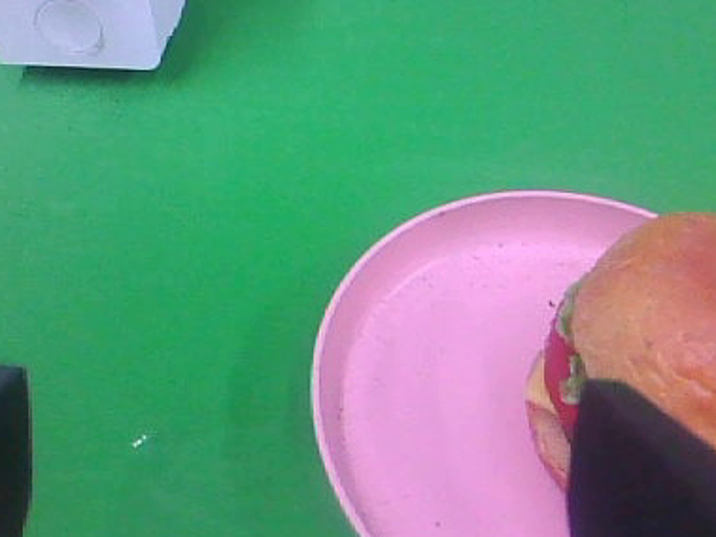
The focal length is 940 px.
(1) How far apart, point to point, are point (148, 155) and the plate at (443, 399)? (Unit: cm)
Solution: Approximately 21 centimeters
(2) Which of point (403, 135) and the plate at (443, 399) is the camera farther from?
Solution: Point (403, 135)
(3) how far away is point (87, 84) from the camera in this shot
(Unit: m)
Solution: Approximately 0.53 meters
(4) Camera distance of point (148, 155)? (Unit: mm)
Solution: Approximately 494 millimeters
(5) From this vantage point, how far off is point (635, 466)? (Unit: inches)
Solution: Approximately 4 inches
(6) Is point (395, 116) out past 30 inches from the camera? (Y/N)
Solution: N
